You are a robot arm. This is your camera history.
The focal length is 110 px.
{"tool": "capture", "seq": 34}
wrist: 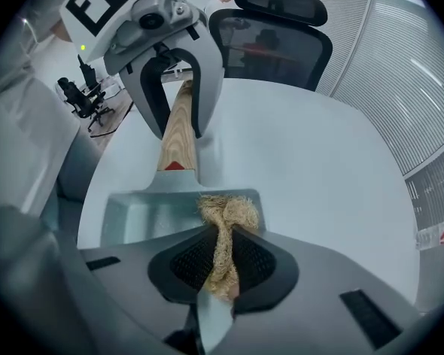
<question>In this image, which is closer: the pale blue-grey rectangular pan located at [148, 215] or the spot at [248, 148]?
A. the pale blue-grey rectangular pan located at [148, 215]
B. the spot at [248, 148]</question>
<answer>A</answer>
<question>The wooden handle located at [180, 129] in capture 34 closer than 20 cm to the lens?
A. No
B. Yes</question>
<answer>B</answer>
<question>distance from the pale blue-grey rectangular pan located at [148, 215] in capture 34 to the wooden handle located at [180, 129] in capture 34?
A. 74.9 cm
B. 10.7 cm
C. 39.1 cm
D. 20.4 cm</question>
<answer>B</answer>
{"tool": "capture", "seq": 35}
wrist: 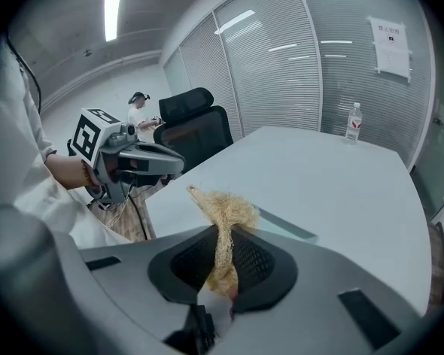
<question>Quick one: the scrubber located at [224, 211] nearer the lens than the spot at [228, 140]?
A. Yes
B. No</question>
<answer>A</answer>
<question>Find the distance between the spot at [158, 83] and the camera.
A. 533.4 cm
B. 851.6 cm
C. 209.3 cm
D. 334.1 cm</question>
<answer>C</answer>
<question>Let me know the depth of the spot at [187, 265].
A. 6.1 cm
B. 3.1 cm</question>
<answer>A</answer>
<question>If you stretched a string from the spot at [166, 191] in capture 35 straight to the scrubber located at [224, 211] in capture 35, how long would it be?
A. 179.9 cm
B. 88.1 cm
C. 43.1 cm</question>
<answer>C</answer>
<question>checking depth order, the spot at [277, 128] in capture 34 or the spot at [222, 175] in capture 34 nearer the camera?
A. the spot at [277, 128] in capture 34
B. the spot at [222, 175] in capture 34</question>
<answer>B</answer>
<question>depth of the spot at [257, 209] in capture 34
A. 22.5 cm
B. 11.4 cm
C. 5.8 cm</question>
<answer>B</answer>
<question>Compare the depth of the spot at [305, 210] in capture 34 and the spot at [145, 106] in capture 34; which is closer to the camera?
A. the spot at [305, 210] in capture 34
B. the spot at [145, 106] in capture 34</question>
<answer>B</answer>
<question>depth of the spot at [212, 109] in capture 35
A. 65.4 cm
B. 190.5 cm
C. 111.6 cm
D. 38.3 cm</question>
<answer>A</answer>
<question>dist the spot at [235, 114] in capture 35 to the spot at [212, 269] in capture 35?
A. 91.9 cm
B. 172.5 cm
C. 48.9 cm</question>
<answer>B</answer>
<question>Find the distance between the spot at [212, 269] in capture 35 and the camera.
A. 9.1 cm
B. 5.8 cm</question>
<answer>A</answer>
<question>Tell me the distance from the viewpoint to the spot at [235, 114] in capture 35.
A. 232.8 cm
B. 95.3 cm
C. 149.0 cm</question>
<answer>C</answer>
